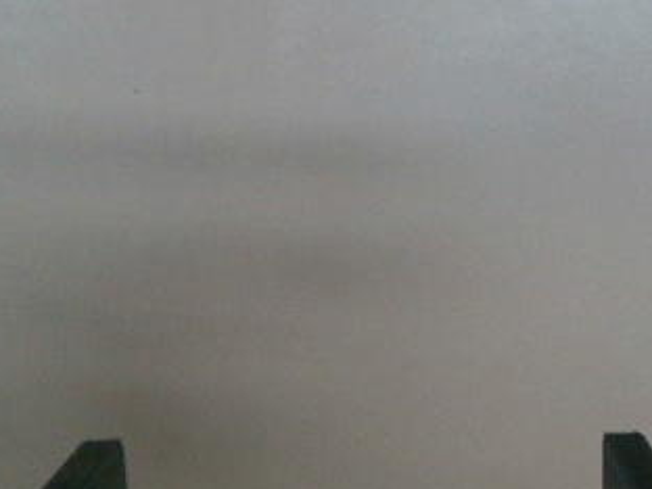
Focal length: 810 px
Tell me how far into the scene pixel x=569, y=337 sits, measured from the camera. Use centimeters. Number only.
64.9
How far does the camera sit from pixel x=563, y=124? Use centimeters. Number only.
60.8
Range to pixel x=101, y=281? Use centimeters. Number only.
69.6
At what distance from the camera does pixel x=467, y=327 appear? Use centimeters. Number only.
66.0
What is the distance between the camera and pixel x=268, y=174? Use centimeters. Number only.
65.3
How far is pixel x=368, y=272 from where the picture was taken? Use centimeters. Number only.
66.0
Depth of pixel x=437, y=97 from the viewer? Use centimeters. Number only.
61.7
